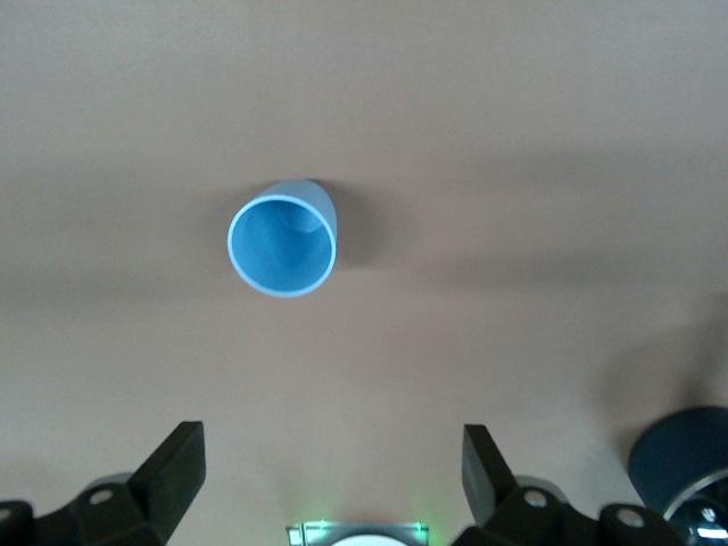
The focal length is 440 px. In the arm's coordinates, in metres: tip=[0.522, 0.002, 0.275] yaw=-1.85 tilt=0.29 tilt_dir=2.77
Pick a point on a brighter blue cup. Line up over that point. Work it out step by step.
Brighter blue cup: pixel (281, 236)
Where the gripper would land: (359, 222)
Offset right in the picture ≈ -0.073 m
Offset up in the picture ≈ -0.008 m
Picture right, in the arm's axes = (cos(yaw), sin(yaw)) = (cos(-1.85), sin(-1.85)) = (-0.276, -0.961)
Picture up, in the arm's axes = (-sin(yaw), cos(yaw)) = (0.961, -0.276)
Move = offset right * picture right + offset up * picture up = -0.073 * (-0.276, -0.961) + (-0.008) * (0.961, -0.276) = (0.012, 0.072) m
Target = tip + move = (0.522, 0.002) + (0.012, 0.072) = (0.534, 0.074) m
Distance to move = sqrt(0.012^2 + 0.072^2) = 0.073 m
Already lined up (within 0.02 m)? 0.073 >= 0.02, so no
